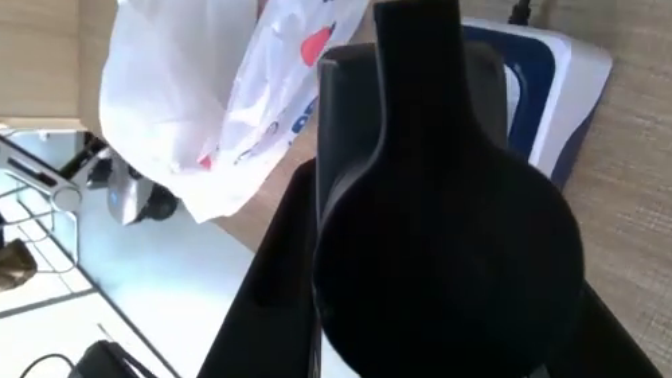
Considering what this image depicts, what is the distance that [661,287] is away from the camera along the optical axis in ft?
0.610

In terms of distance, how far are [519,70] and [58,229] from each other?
3.493m

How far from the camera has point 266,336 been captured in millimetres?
77

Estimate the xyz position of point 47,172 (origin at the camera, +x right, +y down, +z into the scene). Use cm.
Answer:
(-108.5, -6.0, 168.8)

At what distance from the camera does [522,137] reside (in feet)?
0.551

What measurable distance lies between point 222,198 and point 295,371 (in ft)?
0.889

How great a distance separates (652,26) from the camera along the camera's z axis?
0.594 ft

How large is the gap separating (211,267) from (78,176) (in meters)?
0.640

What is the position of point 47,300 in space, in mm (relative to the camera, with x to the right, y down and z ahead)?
(-1720, 669, 2662)

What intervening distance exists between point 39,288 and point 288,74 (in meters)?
3.105

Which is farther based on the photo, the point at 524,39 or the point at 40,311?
the point at 40,311

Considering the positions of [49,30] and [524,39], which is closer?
[524,39]

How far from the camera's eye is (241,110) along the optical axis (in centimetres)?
25.3

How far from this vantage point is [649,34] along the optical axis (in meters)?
0.182

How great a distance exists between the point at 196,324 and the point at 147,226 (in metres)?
0.575

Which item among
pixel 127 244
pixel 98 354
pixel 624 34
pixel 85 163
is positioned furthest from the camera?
pixel 127 244

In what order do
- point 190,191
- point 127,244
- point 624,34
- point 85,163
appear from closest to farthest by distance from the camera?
point 624,34
point 190,191
point 85,163
point 127,244

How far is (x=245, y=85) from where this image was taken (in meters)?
0.246

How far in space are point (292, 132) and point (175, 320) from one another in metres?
2.049

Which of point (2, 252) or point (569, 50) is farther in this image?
point (2, 252)

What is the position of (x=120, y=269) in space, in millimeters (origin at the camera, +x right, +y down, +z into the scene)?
(-1202, 453, 2484)

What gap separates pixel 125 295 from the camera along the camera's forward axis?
247.5cm

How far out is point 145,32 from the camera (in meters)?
0.365
